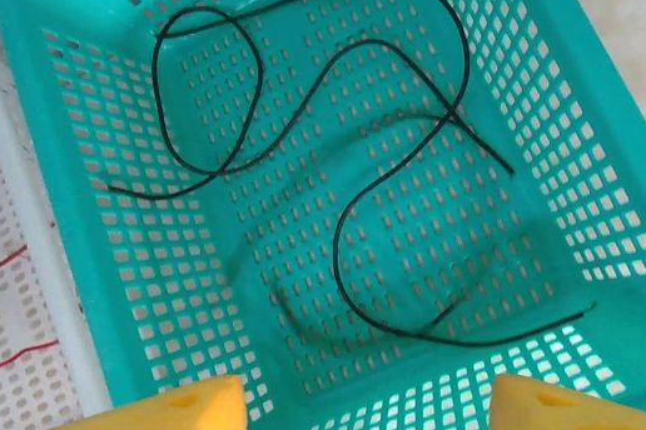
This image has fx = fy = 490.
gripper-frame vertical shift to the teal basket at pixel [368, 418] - Down by 15 cm
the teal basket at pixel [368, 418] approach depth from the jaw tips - 13 cm
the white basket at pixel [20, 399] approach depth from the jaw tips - 19 cm
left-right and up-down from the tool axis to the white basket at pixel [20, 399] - Left by 25 cm / down by 20 cm
